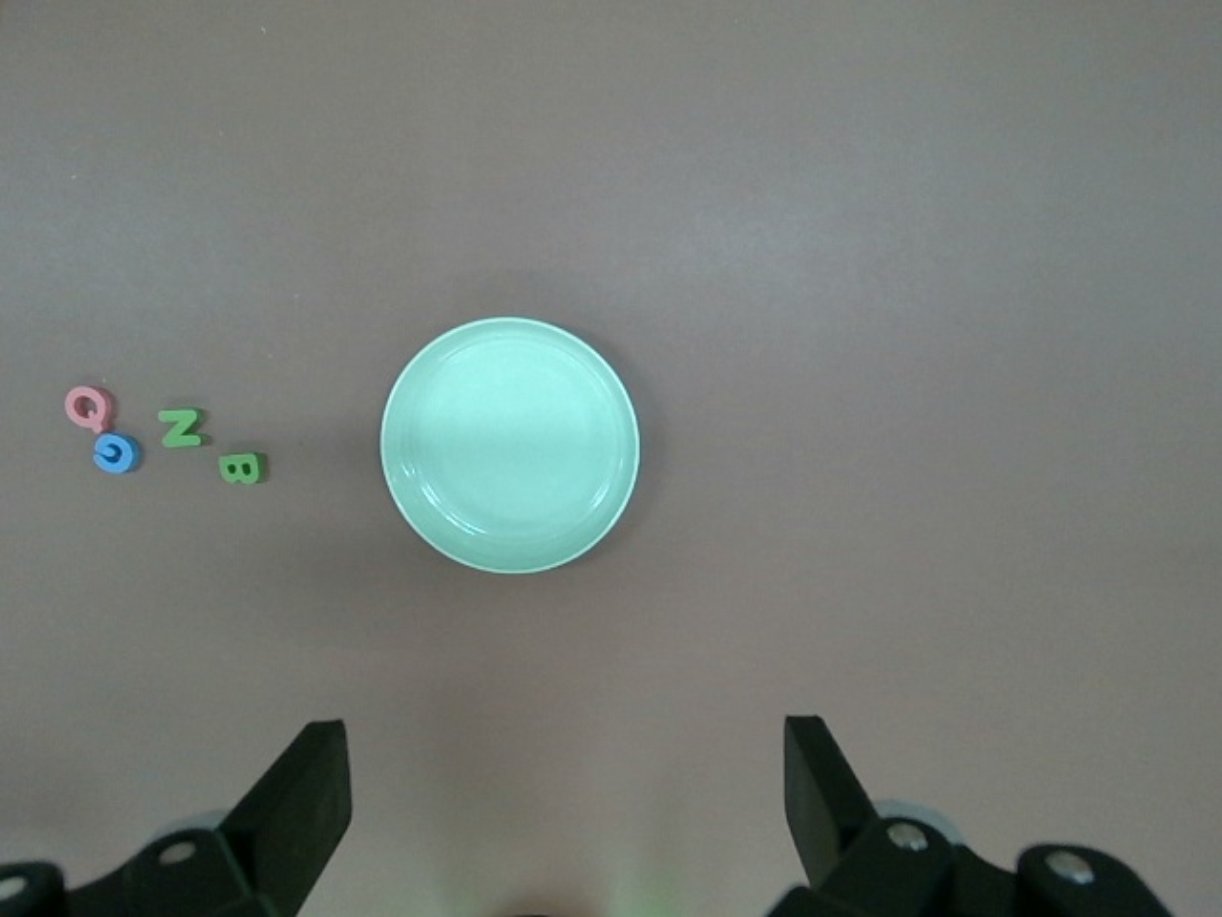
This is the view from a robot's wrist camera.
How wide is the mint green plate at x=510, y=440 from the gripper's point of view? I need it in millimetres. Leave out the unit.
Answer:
198
